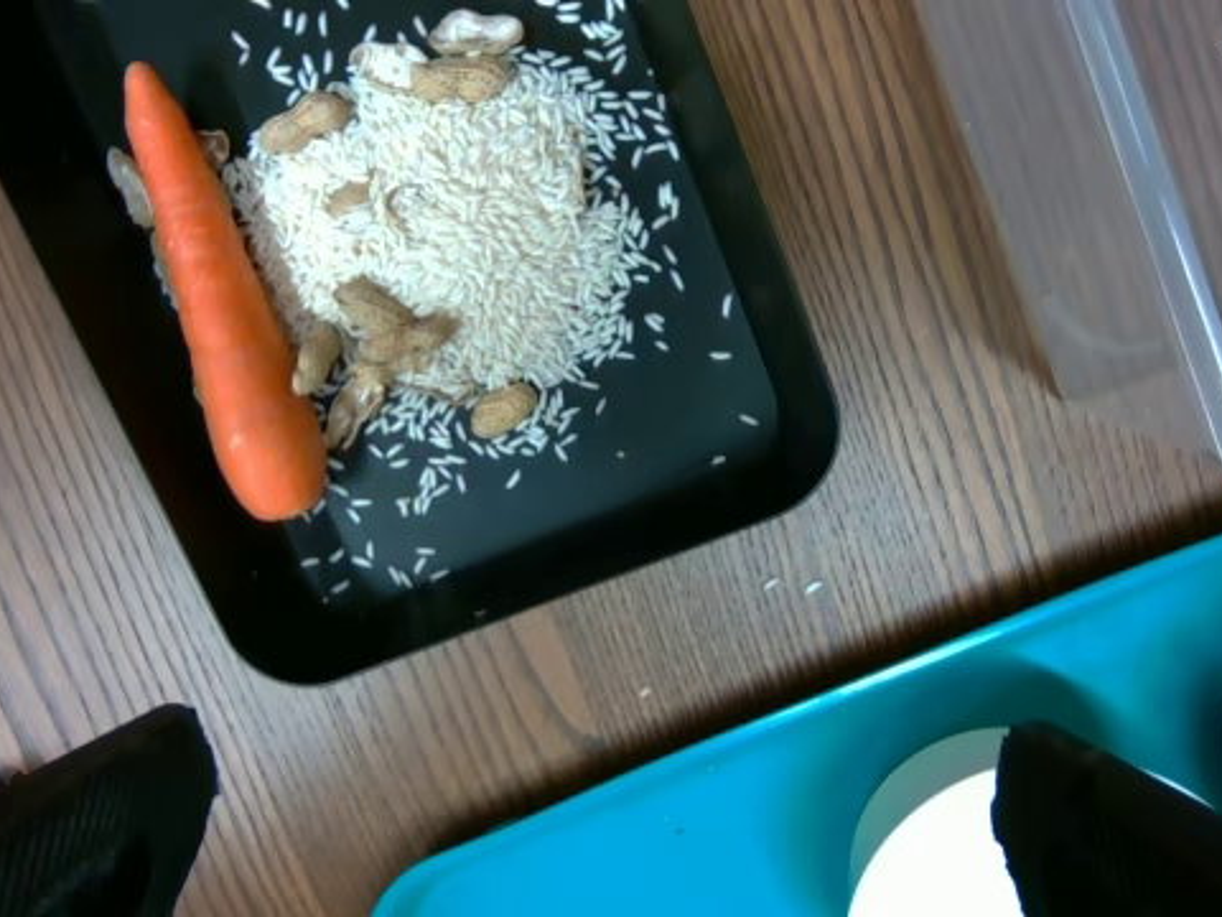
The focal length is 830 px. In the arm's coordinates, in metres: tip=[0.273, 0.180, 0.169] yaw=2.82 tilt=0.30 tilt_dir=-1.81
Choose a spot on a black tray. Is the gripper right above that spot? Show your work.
Black tray: pixel (607, 510)
Where the gripper would land: (616, 484)
Error right in the picture: about -0.003 m
Error up in the picture: about -0.009 m
Picture right, in the arm's axes = (cos(yaw), sin(yaw)) = (cos(2.82), sin(2.82)) = (-0.949, 0.316)
Picture up, in the arm's axes = (-sin(yaw), cos(yaw)) = (-0.316, -0.949)
Move = error right * picture right + error up * picture up = -0.003 * (-0.949, 0.316) + (-0.009) * (-0.316, -0.949) = (0.006, 0.008) m
Goal = tip + move = (0.273, 0.180) + (0.006, 0.008) = (0.279, 0.188) m
Length of the move = sqrt(0.006^2 + 0.008^2) = 0.010 m
Lined up (within 0.02 m)? 0.010 < 0.02, so yes
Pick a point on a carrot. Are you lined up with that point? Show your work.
Carrot: pixel (260, 419)
Where the gripper would land: (616, 484)
Error right in the picture: about -0.103 m
Error up in the picture: about 0.022 m
Picture right, in the arm's axes = (cos(yaw), sin(yaw)) = (cos(2.82), sin(2.82)) = (-0.949, 0.316)
Picture up, in the arm's axes = (-sin(yaw), cos(yaw)) = (-0.316, -0.949)
Move = error right * picture right + error up * picture up = -0.103 * (-0.949, 0.316) + 0.022 * (-0.316, -0.949) = (0.091, -0.053) m
Goal = tip + move = (0.273, 0.180) + (0.091, -0.053) = (0.364, 0.127) m
Length of the move = sqrt(0.091^2 + (-0.053)^2) = 0.105 m
Lined up (within 0.02 m)? 0.105 >= 0.02, so no
